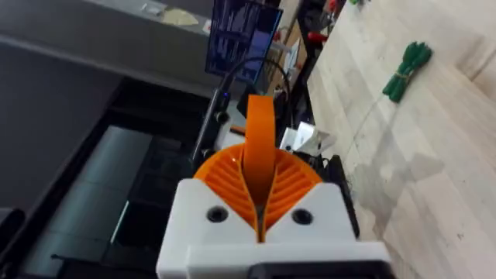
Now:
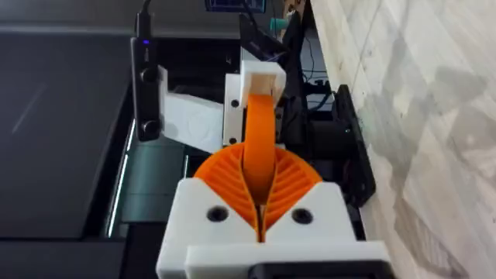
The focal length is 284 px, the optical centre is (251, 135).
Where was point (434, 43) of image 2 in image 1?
[413, 138]
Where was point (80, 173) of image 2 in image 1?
[19, 195]
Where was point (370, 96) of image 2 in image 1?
[360, 166]
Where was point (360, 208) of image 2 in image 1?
hidden
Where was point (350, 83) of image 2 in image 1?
[343, 154]
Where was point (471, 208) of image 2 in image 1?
[433, 240]
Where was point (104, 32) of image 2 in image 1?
[89, 62]
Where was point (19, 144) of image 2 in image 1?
out of view
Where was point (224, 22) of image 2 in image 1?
[208, 82]
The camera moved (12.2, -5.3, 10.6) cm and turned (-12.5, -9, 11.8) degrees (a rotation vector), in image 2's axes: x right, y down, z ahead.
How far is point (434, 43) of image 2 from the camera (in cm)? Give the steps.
Match in image 1: (413, 138)
Lens distortion: small
Corrected for the turn = (413, 138) rotated by (12.5, 9, -11.8) degrees = (476, 28)
Shift in x = 476 - 434 = 42 px
Pixels from centre = 476 - 251 = 225 px
Depth = (focal length · move right - pixels from centre · move ahead) / shift = (284 · 12.2 - 225 · 10.6) / 42 = (3464.8 - 2385) / 42 = 1079.8 / 42 = 25.7 cm
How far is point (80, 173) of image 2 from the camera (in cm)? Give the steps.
Match in image 1: (19, 195)
Lens distortion: small
Corrected for the turn = (19, 195) rotated by (12.5, 9, -11.8) degrees = (100, 165)
Shift in x = 100 - 80 = 20 px
Pixels from centre = 100 - 251 = -151 px
Depth = (focal length · move right - pixels from centre · move ahead) / shift = (284 · 12.2 - (-151) · 10.6) / 20 = (3464.8 - (-1600.6)) / 20 = 5065.4 / 20 = 253.3 cm
